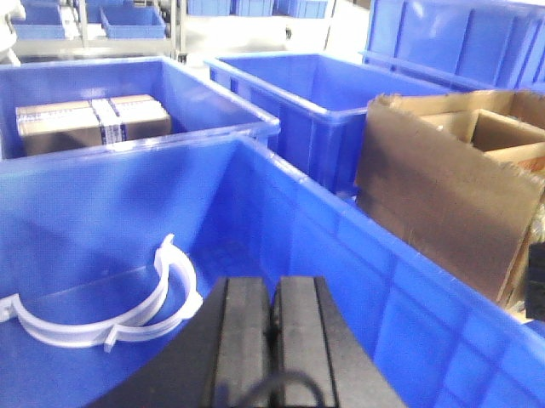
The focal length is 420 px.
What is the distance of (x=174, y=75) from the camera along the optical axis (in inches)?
33.66

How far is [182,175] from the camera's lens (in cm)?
50.0

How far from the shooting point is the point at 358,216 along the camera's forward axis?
375 millimetres

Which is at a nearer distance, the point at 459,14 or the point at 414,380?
the point at 414,380

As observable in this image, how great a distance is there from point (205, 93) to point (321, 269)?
44.0cm

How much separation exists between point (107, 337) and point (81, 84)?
567 mm

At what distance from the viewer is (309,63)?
108.6 cm

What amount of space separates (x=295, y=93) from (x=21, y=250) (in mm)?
804

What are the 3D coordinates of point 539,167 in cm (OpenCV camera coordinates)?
(40.1, -2.8, 61.4)

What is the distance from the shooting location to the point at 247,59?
3.272ft

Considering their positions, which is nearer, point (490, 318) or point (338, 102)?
point (490, 318)

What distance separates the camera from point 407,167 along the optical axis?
23.28 inches

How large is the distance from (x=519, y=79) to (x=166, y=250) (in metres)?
0.833

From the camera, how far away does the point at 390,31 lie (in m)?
1.048

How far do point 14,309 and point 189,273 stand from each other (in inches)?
7.11

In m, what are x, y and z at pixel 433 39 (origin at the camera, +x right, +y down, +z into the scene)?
(0.403, -0.349, 0.999)

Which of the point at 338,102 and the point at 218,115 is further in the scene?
the point at 338,102

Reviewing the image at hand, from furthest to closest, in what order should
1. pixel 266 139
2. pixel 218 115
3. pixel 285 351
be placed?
pixel 218 115, pixel 266 139, pixel 285 351

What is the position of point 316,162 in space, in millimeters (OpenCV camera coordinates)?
(90, -40, 694)

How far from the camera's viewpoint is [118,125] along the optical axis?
29.00 inches

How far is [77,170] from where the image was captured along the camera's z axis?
1.424ft

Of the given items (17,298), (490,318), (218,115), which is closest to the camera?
(490,318)

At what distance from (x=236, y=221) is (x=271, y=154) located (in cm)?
12.1
